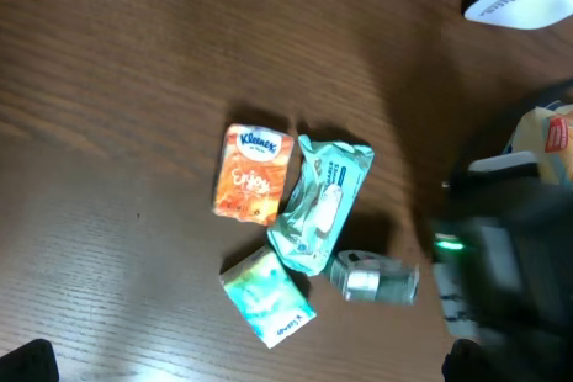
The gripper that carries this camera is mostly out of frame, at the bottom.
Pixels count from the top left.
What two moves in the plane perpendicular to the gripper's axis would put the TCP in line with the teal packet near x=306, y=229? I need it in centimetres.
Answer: 4.9 to the right, 7.7 down
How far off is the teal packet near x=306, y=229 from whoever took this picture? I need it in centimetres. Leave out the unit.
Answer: 32.8
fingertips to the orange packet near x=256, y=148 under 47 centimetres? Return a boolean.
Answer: true
